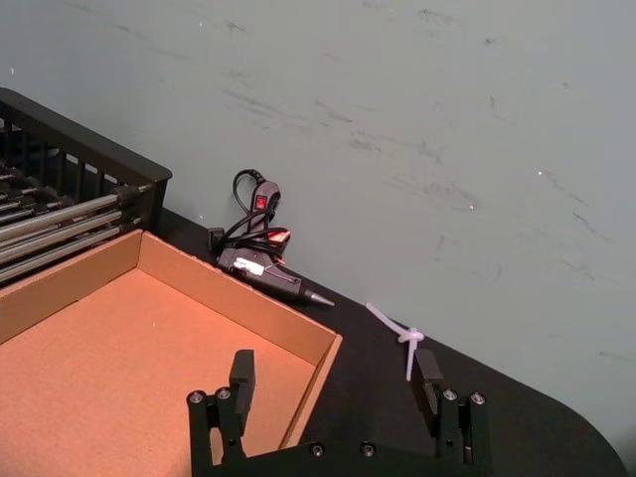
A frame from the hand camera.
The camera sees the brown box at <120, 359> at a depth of 0.27 meters.
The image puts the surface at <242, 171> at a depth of 0.42 meters.
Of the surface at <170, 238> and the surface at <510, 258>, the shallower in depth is the surface at <510, 258>.
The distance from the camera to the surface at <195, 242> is 0.43 meters.
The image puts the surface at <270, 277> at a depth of 0.39 meters.
